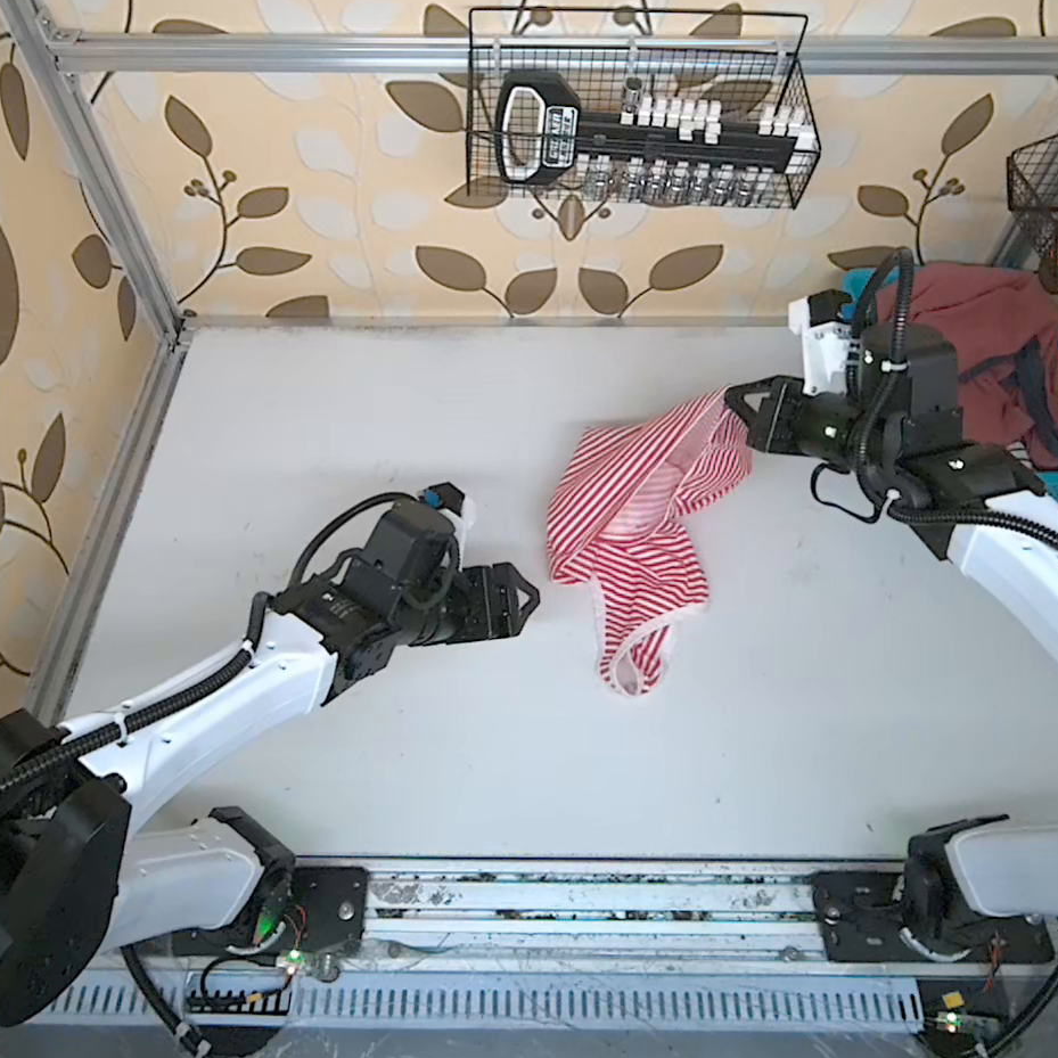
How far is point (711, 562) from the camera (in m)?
0.993
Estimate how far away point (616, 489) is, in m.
0.905
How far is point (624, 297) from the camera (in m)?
1.243
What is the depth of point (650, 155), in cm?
86.0
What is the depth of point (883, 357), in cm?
61.9
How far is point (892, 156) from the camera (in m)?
1.057
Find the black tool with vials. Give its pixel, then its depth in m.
(645, 142), 0.851 m
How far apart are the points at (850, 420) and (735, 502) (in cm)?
34.8
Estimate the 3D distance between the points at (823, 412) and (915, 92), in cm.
51.6
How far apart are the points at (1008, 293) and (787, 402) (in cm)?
57.8
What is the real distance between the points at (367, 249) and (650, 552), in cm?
57.0
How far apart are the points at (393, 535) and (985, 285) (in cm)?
87.6
